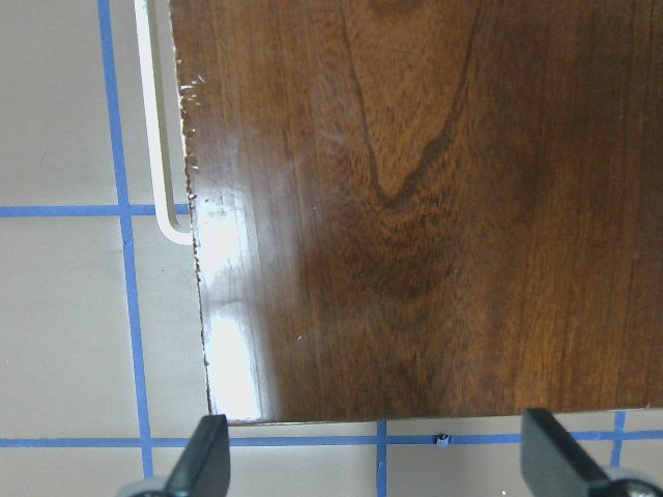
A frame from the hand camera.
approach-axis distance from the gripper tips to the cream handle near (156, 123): 133 mm.
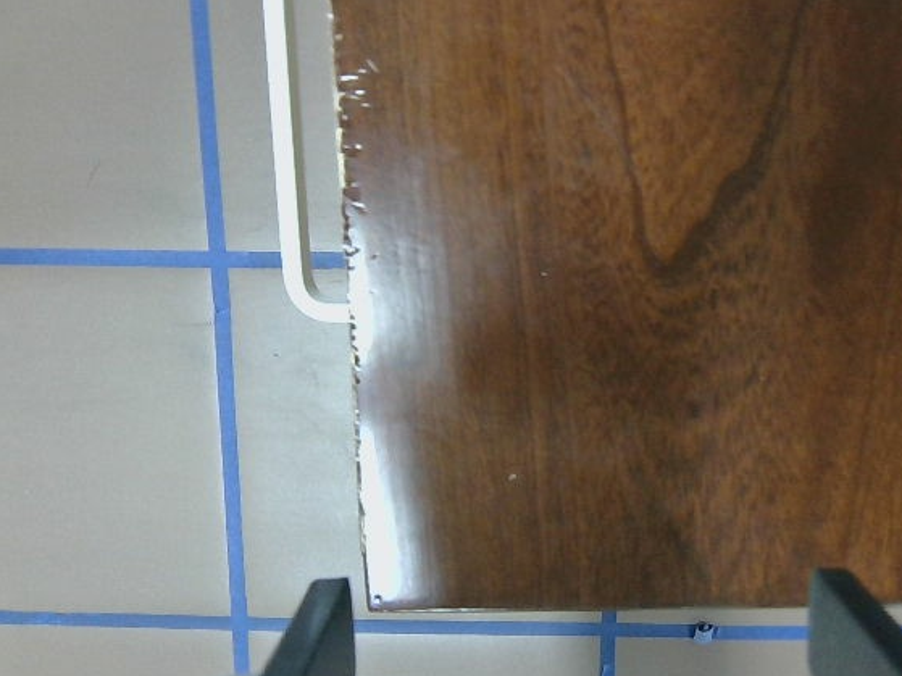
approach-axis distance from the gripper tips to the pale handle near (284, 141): 134 mm.
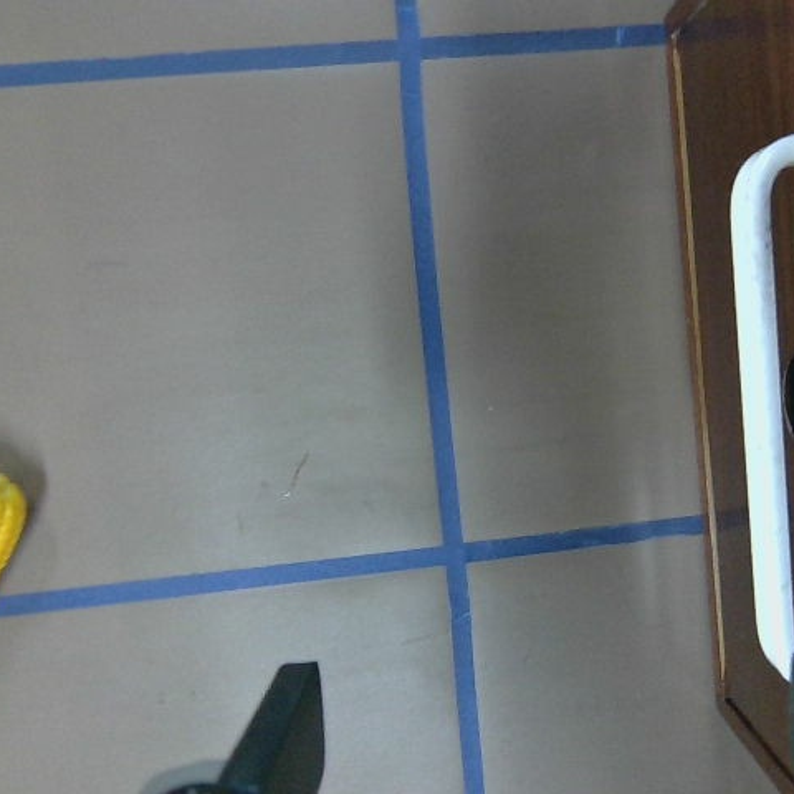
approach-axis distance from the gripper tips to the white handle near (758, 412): 72 mm.
